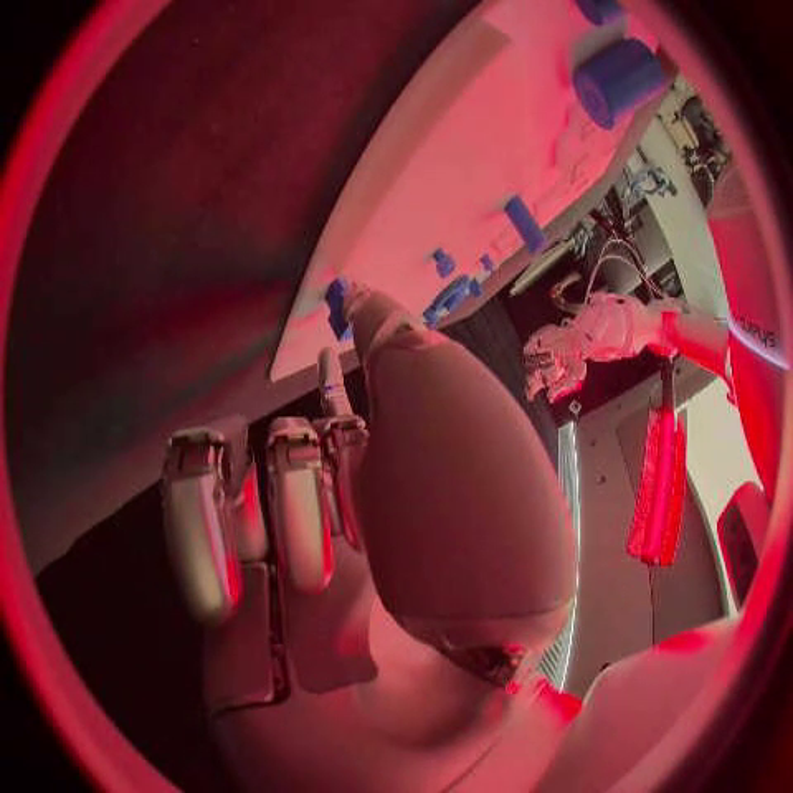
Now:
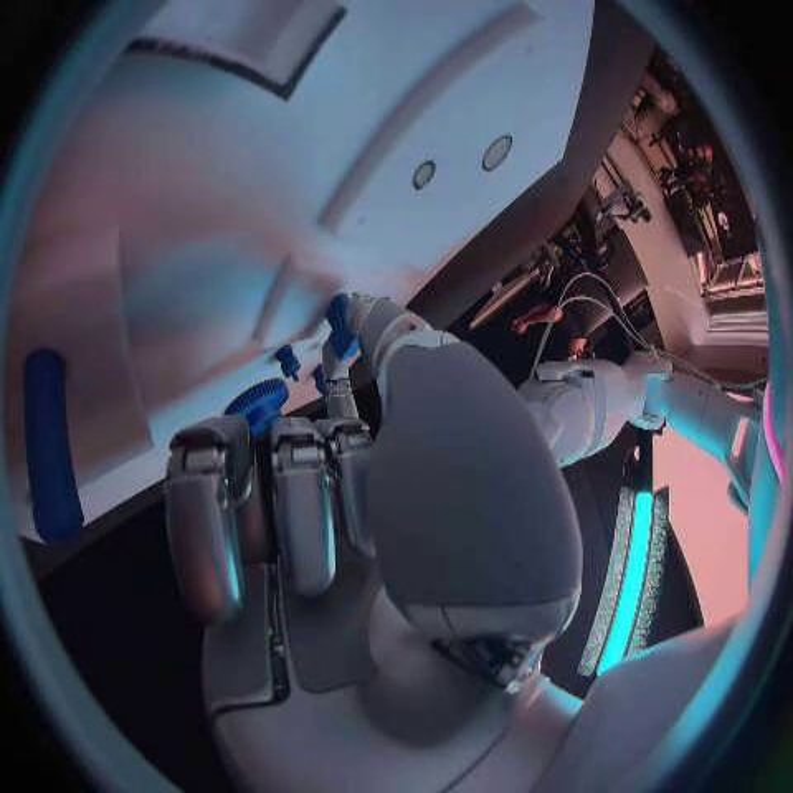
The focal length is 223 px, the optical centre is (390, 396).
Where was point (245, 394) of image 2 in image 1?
[460, 278]
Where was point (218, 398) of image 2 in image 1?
[455, 274]
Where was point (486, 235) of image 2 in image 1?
[561, 213]
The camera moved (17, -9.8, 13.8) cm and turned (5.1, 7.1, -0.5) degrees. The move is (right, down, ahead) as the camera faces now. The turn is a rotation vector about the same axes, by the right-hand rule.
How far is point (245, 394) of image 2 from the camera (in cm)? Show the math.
In image 1: (460, 278)
Lens distortion: too large to triangulate
Depth ≈ 15.1 cm
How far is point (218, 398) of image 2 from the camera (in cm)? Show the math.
In image 1: (455, 274)
Lens distortion: too large to triangulate
Depth ≈ 13.1 cm
